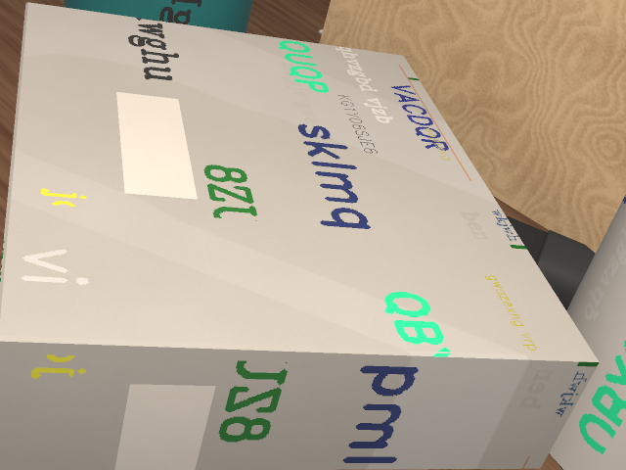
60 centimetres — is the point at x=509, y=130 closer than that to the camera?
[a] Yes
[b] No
a

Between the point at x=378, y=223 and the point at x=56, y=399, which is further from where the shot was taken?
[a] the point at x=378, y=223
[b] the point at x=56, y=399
a

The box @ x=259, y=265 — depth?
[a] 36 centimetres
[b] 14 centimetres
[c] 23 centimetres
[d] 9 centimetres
c

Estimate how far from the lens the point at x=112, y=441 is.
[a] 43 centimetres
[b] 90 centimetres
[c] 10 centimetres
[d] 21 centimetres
d

